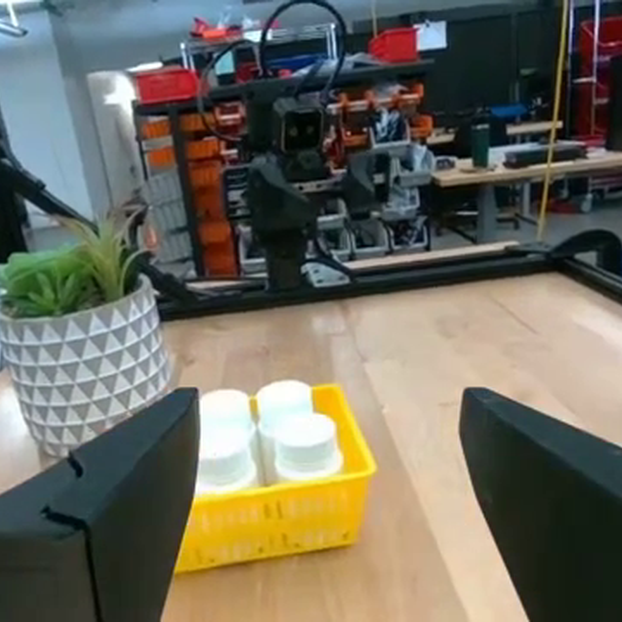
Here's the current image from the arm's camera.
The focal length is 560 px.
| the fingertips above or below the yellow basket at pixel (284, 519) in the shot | above |
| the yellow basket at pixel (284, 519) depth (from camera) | 30.6 cm |
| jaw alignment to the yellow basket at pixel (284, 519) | left 0.5 cm, down 15.7 cm |
